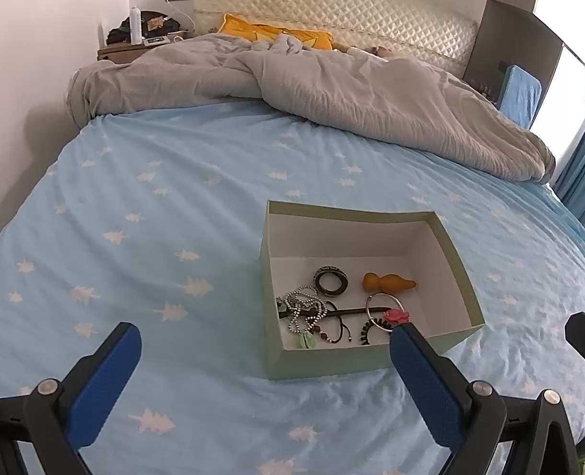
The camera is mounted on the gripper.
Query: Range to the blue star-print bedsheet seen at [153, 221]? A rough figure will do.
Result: roughly 43cm
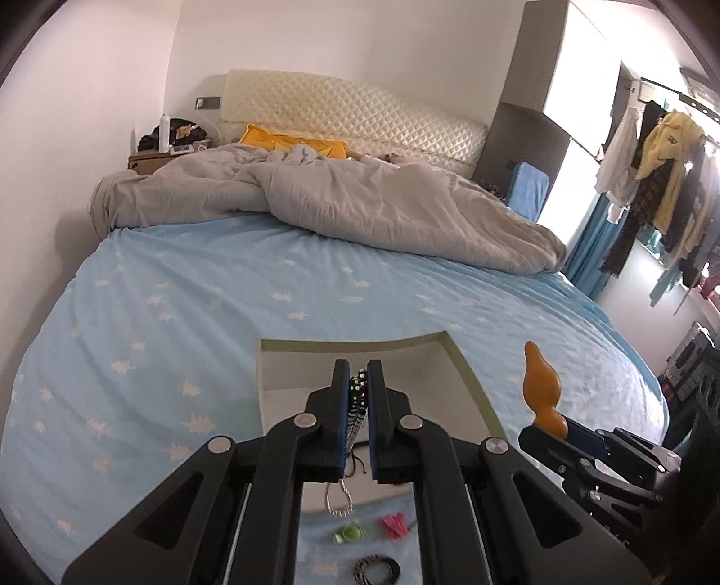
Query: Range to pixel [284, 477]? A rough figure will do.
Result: roughly 5cm
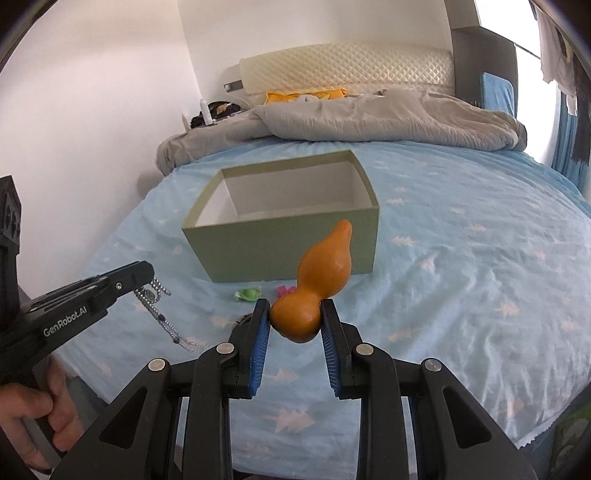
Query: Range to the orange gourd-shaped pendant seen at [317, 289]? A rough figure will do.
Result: roughly 12cm
